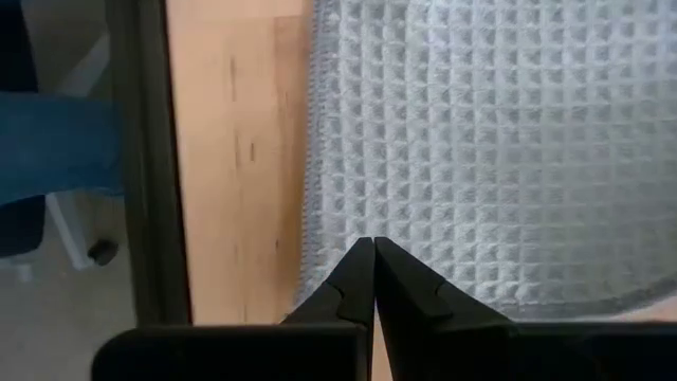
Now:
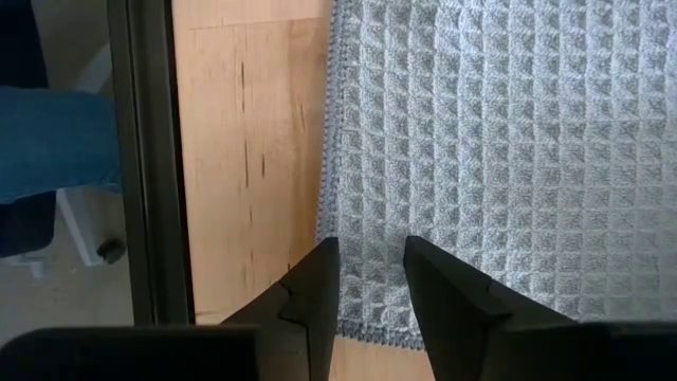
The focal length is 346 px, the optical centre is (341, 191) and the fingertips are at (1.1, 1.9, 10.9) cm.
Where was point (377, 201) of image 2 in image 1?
[357, 180]
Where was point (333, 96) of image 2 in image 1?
[316, 86]
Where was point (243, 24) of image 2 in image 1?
[233, 22]
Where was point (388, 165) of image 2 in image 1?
[367, 147]
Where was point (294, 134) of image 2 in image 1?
[280, 121]
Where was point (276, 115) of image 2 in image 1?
[264, 103]
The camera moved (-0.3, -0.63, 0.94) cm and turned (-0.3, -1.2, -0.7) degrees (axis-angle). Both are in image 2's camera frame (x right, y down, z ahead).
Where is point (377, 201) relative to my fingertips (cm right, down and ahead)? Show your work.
Same point in image 1: (357, 180)
Lens distortion: small
Without the rotation = (357, 180) rotated by (0.3, 1.2, 0.7) degrees = (364, 178)
Disparity in y = 178 - 201 = -23 px
Pixels from centre = 178 - 191 = -13 px
Depth = (focal length × move down - pixels from centre × move ahead) / disparity = (346 × (-0.63) - (-13) × 0.94) / (-23) = (-217.98 - (-12.22)) / (-23) = -205.76 / (-23) = 8.9 cm
Right of the camera = (x - centre x) × depth / focal length = (377 - 341) × 8.9 / 346 = 0.9 cm
Down from the camera = (y - centre y) × depth / focal length = (201 - 191) × 8.9 / 346 = 0.3 cm
From the fingertips = (right, down, depth) - fingertips = (0.9, 0.3, 8.9) - (1.1, 1.9, 10.9) = (-0.2, -1.6, -2.0) cm
Between the fingers? no
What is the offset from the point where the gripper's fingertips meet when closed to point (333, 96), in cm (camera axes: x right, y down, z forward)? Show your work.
Same point in image 1: (316, 86)
Lens distortion: small
Without the rotation = (316, 86) rotated by (0.3, 1.2, 0.7) degrees = (325, 84)
Disparity in y = 84 - 96 = -12 px
Pixels from centre = 84 - 191 = -107 px
Depth = (focal length × move down - pixels from centre × move ahead) / disparity = (346 × (-0.63) - (-107) × 0.94) / (-12) = (-217.98 - (-100.58)) / (-12) = -117.4 / (-12) = 9.8 cm
Right of the camera = (x - centre x) × depth / focal length = (333 - 341) × 9.8 / 346 = -0.2 cm
Down from the camera = (y - centre y) × depth / focal length = (96 - 191) × 9.8 / 346 = -2.7 cm
From the fingertips = (right, down, depth) - fingertips = (-0.2, -2.7, 9.8) - (1.1, 1.9, 10.9) = (-1.3, -4.6, -1.1) cm
Between the fingers? no
